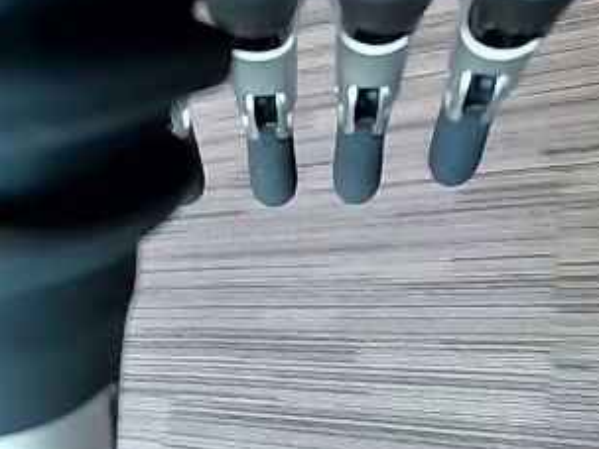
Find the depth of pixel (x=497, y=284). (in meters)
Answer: 0.739 m or so.
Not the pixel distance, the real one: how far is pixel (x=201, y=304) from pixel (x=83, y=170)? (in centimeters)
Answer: roughly 82.0 cm
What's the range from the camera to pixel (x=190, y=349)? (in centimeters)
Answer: Its depth is about 82.1 cm.
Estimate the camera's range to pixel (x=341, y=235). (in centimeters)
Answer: 84.2 cm, roughly.
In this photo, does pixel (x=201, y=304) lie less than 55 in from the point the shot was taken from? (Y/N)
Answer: Y
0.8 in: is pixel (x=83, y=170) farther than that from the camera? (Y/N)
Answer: Y
